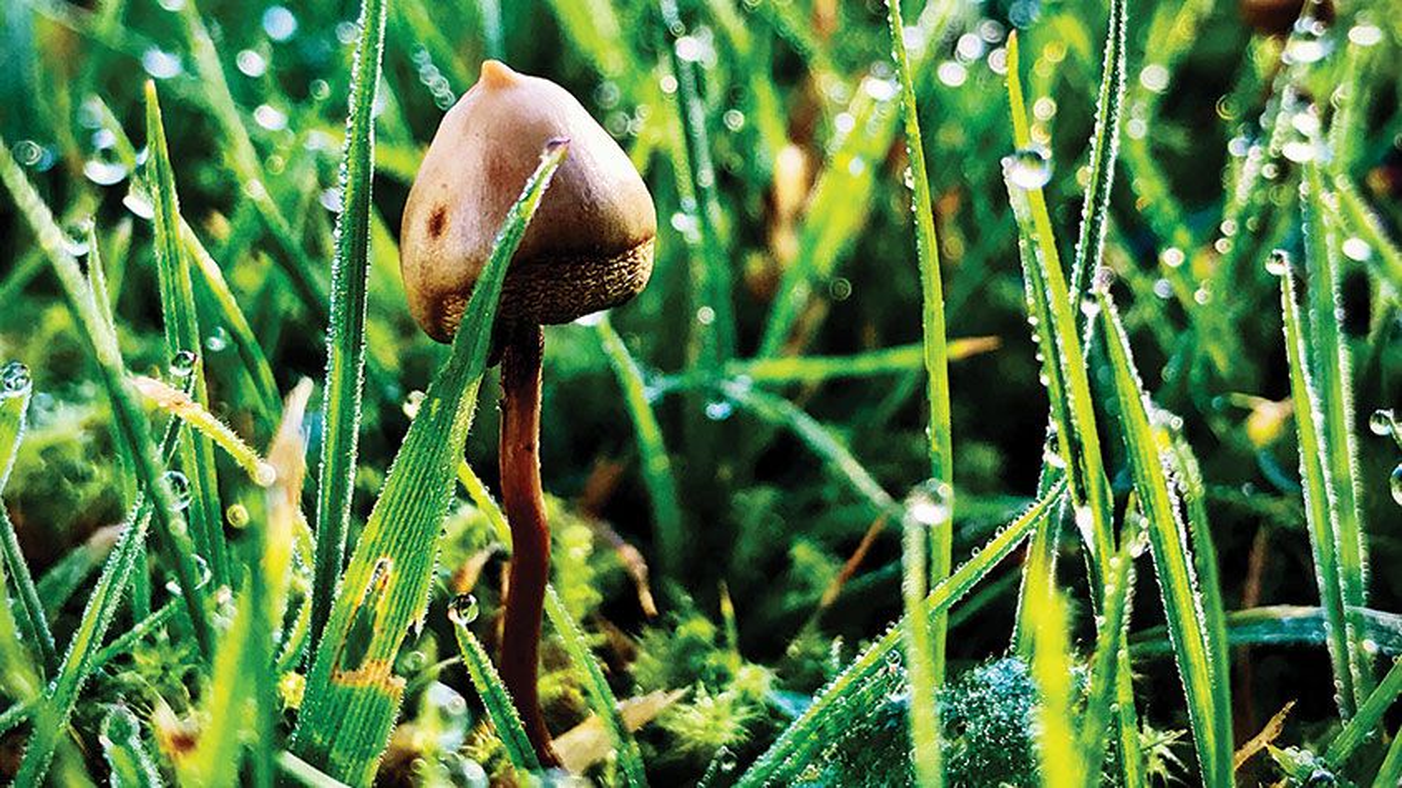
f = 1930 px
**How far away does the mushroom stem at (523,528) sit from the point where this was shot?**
12.2 cm

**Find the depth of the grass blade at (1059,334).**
11.6 cm

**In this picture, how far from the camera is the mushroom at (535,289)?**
11.6 cm

